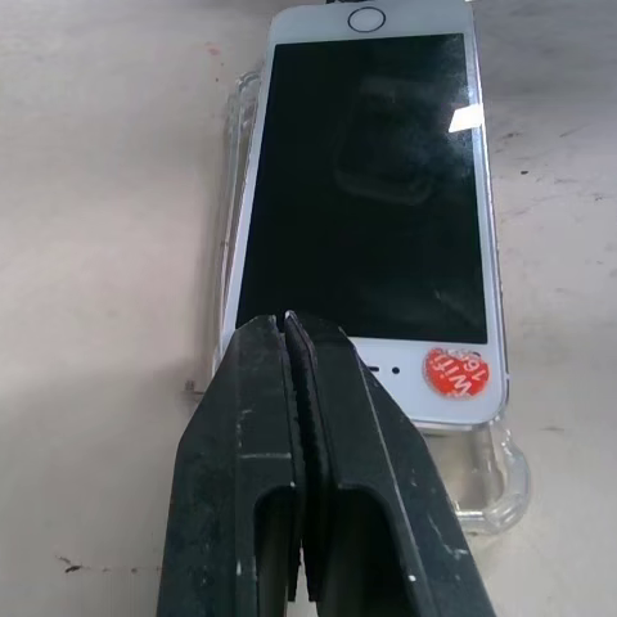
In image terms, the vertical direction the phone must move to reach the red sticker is down.
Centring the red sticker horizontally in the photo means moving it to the left.
